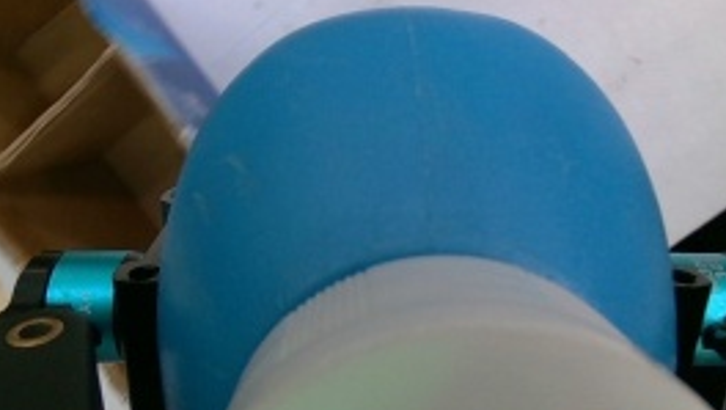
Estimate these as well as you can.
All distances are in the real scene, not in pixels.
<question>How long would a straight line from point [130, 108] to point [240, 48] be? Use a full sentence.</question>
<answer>A straight line from point [130, 108] to point [240, 48] would be 9.2 centimetres long.</answer>
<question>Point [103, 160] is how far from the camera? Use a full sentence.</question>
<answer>From the viewpoint of this photo, point [103, 160] is 40.8 centimetres away.</answer>
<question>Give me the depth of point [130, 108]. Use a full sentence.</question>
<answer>From where the picture was taken, point [130, 108] is about 35.4 centimetres away.</answer>
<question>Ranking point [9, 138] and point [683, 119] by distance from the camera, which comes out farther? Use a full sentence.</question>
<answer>Of point [9, 138] and point [683, 119], the one farther from the camera is point [683, 119].</answer>
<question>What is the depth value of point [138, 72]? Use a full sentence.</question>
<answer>Point [138, 72] has a depth from the camera of 24.6 centimetres.</answer>
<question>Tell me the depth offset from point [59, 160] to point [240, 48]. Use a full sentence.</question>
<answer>Point [240, 48] is more remote from the camera than point [59, 160] by 7.8 centimetres.</answer>
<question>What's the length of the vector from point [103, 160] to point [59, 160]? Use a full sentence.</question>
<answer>The direct distance between point [103, 160] and point [59, 160] works out to 7.9 centimetres.</answer>
